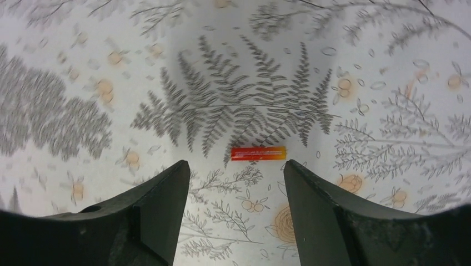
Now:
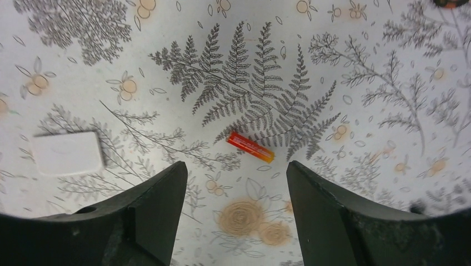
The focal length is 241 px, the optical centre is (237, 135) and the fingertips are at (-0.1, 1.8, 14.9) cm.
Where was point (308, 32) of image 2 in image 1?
[242, 18]
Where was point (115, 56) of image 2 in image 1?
[109, 141]
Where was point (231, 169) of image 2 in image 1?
[256, 182]
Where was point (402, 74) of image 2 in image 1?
out of view
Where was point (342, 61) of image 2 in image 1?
[295, 19]
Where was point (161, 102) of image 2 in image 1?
[162, 156]
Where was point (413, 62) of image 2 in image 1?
out of view
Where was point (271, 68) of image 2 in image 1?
[231, 72]
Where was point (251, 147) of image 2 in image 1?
[257, 153]
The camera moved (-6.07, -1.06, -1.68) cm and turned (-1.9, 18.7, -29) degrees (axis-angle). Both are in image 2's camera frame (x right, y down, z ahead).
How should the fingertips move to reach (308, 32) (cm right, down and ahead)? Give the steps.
In image 1: (242, 18)
Lens distortion: small
Corrected for the turn = (242, 18) rotated by (1.9, -18.7, 29) degrees = (225, 5)
Shift in x = 225 - 308 = -83 px
Pixels from centre = 225 - 237 = -12 px
Depth = (focal length * move right - pixels from centre * move ahead) / shift = (241 * (-6.07) - (-12) * (-1.68)) / (-83) = (-1462.87 - 20.16) / (-83) = -1483.03 / (-83) = 17.9 cm
Right of the camera = (x - centre x) * depth / focal length = (308 - 237) * 17.9 / 241 = 5.3 cm
Down from the camera = (y - centre y) * depth / focal length = (32 - 135) * 17.9 / 241 = -7.7 cm
From the fingertips = (right, down, depth) - fingertips = (5.3, -7.7, 17.9) - (-0.1, 1.8, 14.9) = (5.4, -9.5, 3.0) cm
Between the fingers? no
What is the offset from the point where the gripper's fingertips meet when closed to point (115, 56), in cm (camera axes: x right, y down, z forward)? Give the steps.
In image 1: (109, 141)
Lens distortion: small
Corrected for the turn = (109, 141) rotated by (1.9, -18.7, 29) degrees = (6, 30)
Shift in x = 6 - 115 = -109 px
Pixels from centre = 6 - 237 = -231 px
Depth = (focal length * move right - pixels from centre * move ahead) / shift = (241 * (-6.07) - (-231) * (-1.68)) / (-109) = (-1462.87 - 388.08) / (-109) = -1850.95 / (-109) = 17.0 cm
Right of the camera ≈ -8.7 cm
Down from the camera ≈ -5.7 cm
From the fingertips = (right, down, depth) - fingertips = (-8.7, -5.7, 17.0) - (-0.1, 1.8, 14.9) = (-8.6, -7.5, 2.1) cm
Between the fingers? no
